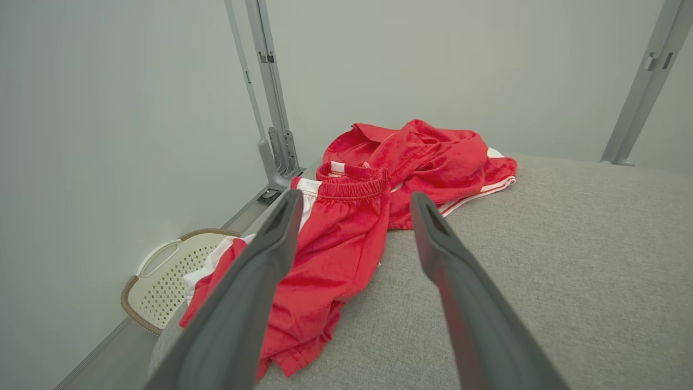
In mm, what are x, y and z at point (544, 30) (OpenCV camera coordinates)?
(427, -354, 545)

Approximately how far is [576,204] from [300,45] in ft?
2.465

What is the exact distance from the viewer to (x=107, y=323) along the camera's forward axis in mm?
509

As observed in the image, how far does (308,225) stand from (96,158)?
1.549 feet

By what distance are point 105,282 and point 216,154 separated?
363 millimetres

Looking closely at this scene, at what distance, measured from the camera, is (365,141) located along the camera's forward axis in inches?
19.38

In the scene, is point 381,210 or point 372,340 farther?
point 381,210

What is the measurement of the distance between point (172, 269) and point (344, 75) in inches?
26.44

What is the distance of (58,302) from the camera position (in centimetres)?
43.2

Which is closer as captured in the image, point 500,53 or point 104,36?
point 104,36

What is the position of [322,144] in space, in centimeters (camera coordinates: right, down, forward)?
(-8.3, -17.5, 91.9)

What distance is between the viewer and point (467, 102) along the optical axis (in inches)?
26.84

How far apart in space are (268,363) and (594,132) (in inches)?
32.07

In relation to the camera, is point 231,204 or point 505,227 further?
point 231,204

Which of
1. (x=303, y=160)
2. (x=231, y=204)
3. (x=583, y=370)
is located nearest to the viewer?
(x=583, y=370)

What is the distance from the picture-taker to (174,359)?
0.053 m

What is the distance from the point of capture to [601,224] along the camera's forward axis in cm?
28.0

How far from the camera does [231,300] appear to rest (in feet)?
0.211

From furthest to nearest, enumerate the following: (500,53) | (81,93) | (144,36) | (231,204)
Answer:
(231,204) → (500,53) → (144,36) → (81,93)

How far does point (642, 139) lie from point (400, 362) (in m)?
0.797

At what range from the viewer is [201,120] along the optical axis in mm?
643

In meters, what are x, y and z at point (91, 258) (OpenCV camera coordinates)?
(-0.466, 0.116, 0.471)

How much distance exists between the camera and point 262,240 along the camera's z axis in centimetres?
8.1
